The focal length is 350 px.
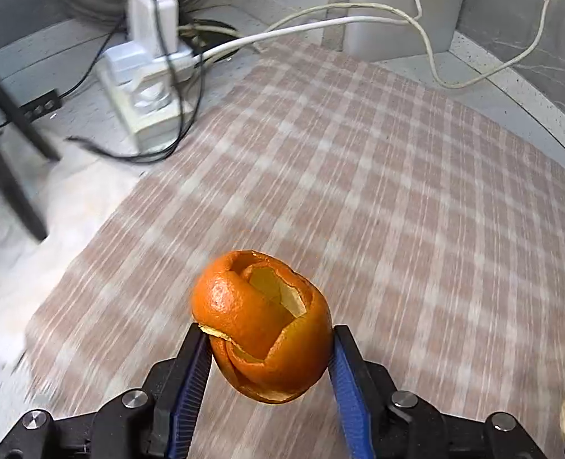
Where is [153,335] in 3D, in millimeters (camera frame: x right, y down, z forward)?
(-73, 59, 179)

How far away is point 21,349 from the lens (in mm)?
163

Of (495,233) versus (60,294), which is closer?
(60,294)

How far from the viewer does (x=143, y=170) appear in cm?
25.3

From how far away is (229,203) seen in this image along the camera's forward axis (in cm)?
24.1

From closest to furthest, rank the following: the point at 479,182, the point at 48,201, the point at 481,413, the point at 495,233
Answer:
the point at 481,413 → the point at 48,201 → the point at 495,233 → the point at 479,182

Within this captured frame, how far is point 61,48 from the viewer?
1.224 feet

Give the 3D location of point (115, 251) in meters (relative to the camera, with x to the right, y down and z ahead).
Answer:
(-0.108, 0.013, 0.205)

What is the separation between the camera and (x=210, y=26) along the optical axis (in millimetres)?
375

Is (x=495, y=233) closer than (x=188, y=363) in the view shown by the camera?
No

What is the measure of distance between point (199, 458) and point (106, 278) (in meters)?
0.120

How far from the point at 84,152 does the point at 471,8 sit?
0.608 metres

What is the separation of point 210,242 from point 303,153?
0.112 metres

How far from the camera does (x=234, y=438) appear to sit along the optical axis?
0.151 metres

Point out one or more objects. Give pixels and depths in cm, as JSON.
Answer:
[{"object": "checked cloth", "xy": [405, 206], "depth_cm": 26.2}, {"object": "power strip", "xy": [148, 95], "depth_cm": 25.0}, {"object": "orange peel", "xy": [262, 326], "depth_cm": 9.8}]

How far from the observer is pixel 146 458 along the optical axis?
5.8 cm

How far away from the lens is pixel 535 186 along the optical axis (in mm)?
316

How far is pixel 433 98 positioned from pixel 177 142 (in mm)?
297
